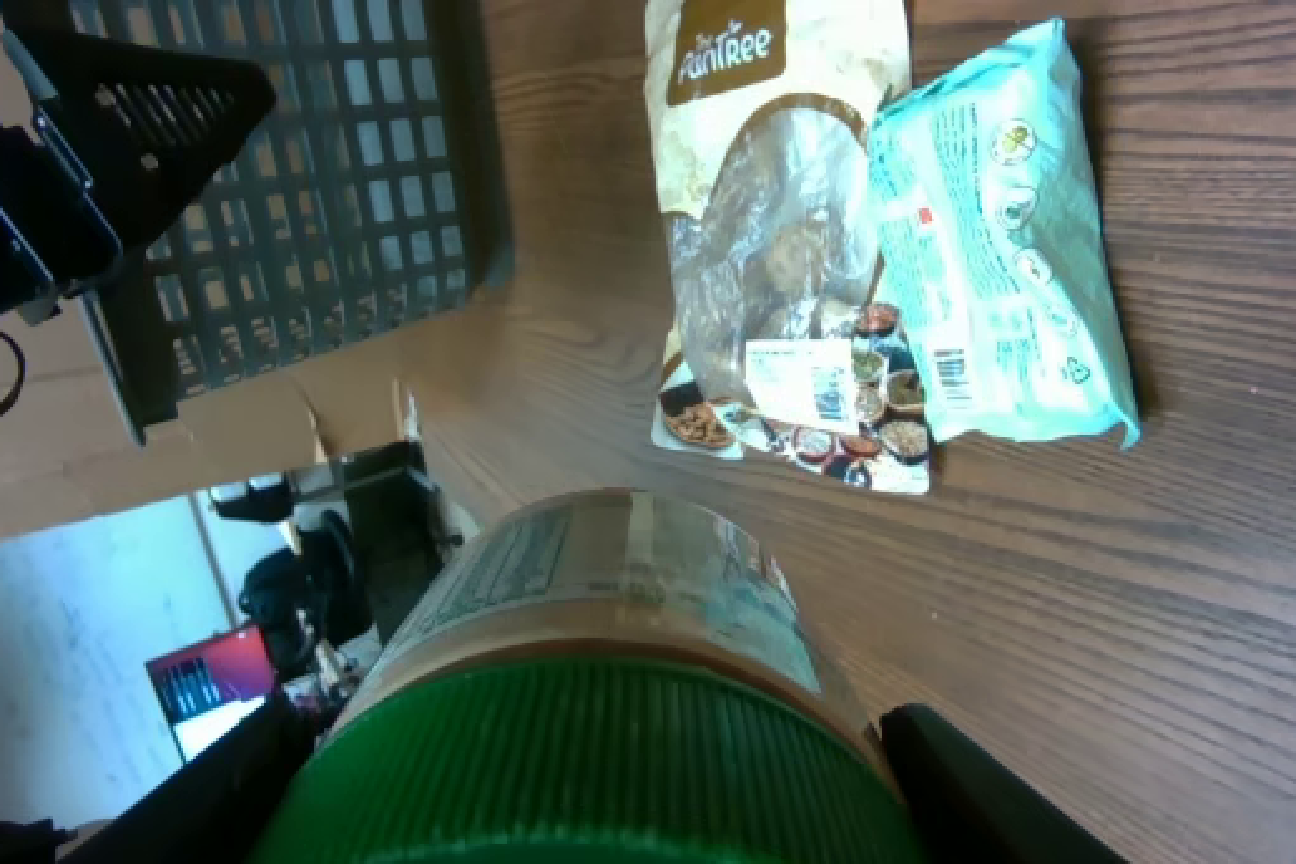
[request] Assuming the lens faces south, is the green lid east or west of the teal snack packet at (985, 209)?
A: west B: east
[reply] B
[request] To spot the teal snack packet at (985, 209) near the end of an edge-to-edge sweep of the photo, should the sweep begin at the right or left edge?
A: right B: left
[reply] B
[request] With fake shallow focus locked on the nearest part of the scene, which of the green-lidded jar or the teal snack packet at (985, 209) would look crisper?
A: the green-lidded jar B: the teal snack packet
[reply] A
[request] Trimming the image upward from its lower edge, which of the teal snack packet at (985, 209) or the green lid is the first to be trimmed off?
A: the green lid B: the teal snack packet
[reply] A
